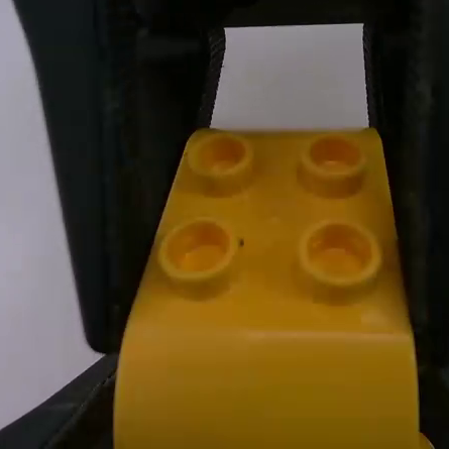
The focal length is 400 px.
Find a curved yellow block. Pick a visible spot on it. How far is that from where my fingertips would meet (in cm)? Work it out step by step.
Where the fingertips would meet: pixel (275, 353), depth ≈ 9.5 cm
Curved yellow block: pixel (269, 303), depth ≈ 4.8 cm
Ahead = object depth − fingertip depth = 4.8 − 9.5 = -4.7 cm
Right of the fingertips ≈ -0.1 cm
Down from the fingertips ≈ -2.3 cm
Distance = √(ahead² + right² + down²) = √((-4.7)² + (-0.1)² + (-2.3)²) = 5.2 cm
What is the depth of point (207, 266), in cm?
5.2
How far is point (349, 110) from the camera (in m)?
0.17
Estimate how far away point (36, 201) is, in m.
0.14
